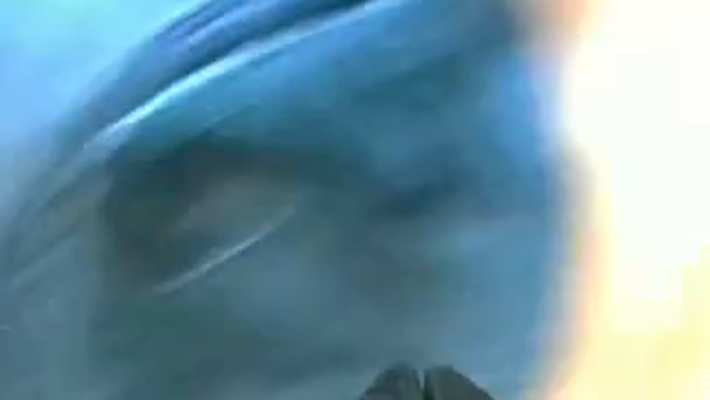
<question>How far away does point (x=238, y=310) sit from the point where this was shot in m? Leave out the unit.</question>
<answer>0.217</answer>
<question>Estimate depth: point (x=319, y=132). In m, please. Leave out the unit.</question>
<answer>0.232</answer>
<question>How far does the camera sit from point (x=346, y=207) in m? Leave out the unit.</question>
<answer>0.227</answer>
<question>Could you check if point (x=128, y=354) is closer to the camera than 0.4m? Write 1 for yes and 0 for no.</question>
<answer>1</answer>
